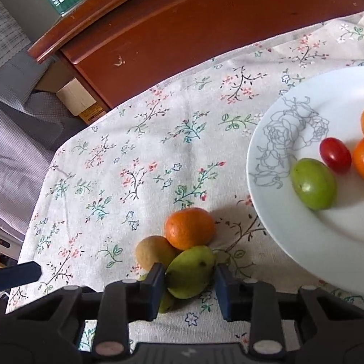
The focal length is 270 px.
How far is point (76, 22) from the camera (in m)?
0.244
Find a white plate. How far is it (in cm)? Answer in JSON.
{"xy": [354, 252], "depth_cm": 12.8}
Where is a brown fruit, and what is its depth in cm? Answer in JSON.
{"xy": [153, 252], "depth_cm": 18.1}
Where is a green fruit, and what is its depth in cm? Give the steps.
Position in the image: (189, 270)
Endpoints: (168, 291), (214, 253)
Size in pixels = sqrt((214 - 168)^2 + (291 - 253)^2) = 60 px
Real size: about 3.4 cm
Distance from the camera = focal length * real size / size in pixels = 270 * 3.4 / 60 = 15.3 cm
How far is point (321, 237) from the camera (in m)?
0.142
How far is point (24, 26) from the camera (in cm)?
51.4
